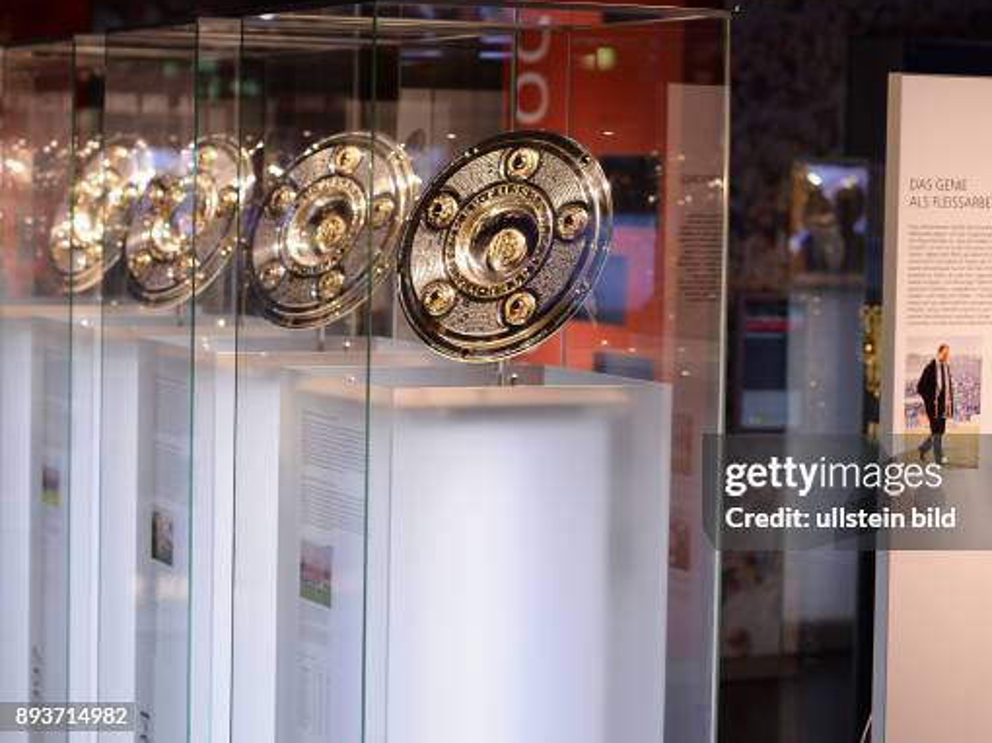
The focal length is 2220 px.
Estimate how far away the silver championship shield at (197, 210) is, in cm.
495.3
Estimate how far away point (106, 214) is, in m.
5.422
